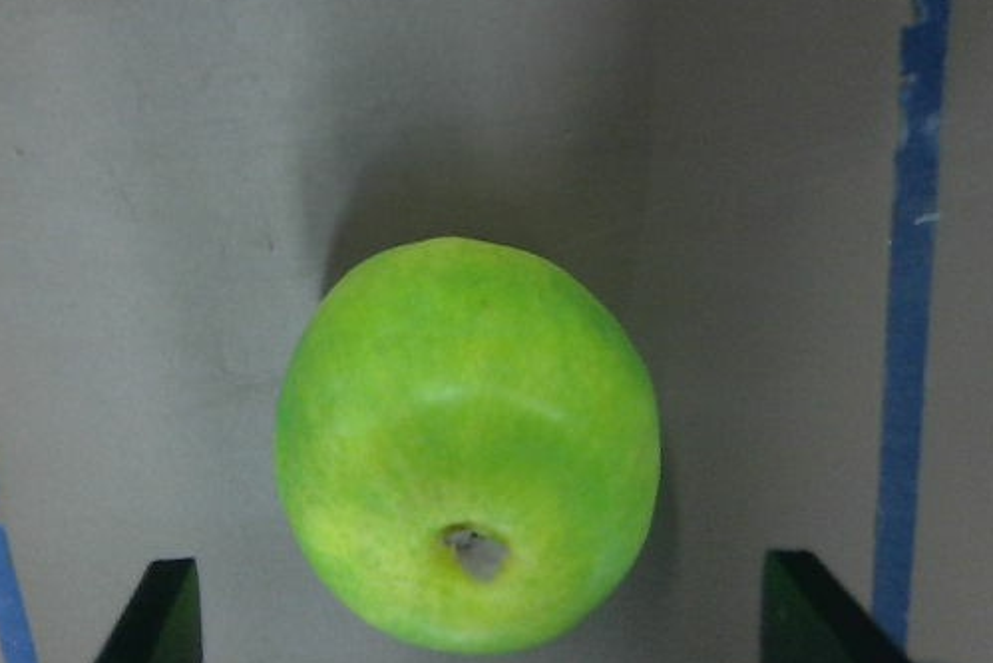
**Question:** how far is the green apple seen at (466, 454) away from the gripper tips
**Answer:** 2.1 cm.

